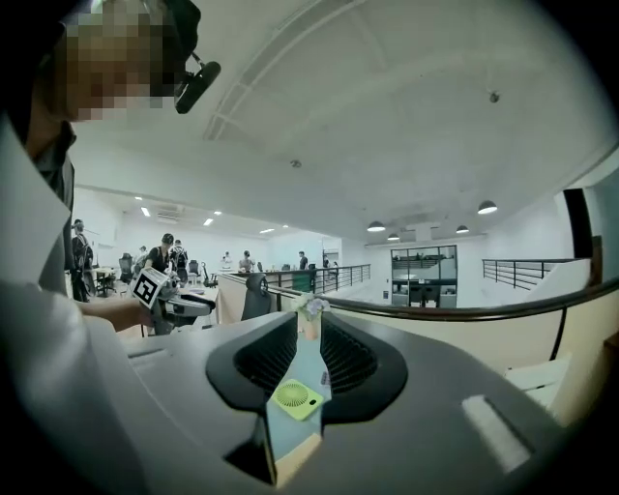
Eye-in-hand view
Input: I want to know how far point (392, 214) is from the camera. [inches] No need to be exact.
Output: About 200 in
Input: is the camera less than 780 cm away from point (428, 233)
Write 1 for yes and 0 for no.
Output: 1
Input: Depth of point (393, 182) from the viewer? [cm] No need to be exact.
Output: About 339 cm
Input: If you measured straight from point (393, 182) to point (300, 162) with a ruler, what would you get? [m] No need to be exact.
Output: About 2.60 m
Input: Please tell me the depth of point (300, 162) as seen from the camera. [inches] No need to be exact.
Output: About 89 in
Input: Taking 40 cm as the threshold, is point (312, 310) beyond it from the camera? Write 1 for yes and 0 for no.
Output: 1
